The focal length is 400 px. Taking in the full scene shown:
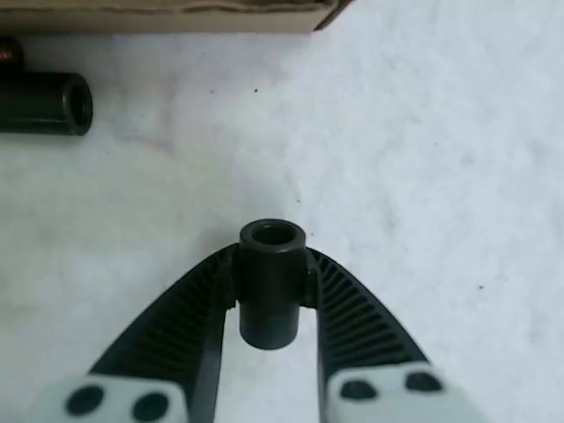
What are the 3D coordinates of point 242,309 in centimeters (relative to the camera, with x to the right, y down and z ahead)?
(-1.5, 3.2, 12.8)

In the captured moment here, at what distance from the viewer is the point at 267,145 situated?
13.8 cm

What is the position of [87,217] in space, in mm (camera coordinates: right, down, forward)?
(-71, 2, 140)

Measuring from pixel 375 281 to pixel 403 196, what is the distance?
3.4 centimetres

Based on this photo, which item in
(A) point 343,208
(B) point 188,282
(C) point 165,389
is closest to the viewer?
(C) point 165,389

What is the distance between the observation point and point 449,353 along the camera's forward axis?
157 mm

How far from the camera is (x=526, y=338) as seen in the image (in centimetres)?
15.6

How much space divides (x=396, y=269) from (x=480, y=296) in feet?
0.114

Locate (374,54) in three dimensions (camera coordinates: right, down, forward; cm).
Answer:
(2.8, -5.3, 13.4)

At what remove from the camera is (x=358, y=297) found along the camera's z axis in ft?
0.353

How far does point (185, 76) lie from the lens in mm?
133

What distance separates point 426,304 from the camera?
15.3 centimetres

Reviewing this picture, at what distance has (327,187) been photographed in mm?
142

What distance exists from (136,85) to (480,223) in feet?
0.427

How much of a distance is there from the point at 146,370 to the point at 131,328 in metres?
0.015

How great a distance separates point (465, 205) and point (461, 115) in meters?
0.032

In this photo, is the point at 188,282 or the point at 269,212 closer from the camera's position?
the point at 188,282

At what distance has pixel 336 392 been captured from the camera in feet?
0.251

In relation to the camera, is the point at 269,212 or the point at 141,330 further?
the point at 269,212

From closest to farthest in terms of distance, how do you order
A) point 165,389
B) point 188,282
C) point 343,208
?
1. point 165,389
2. point 188,282
3. point 343,208

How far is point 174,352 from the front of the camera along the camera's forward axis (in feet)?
0.290

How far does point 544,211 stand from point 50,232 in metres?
0.178
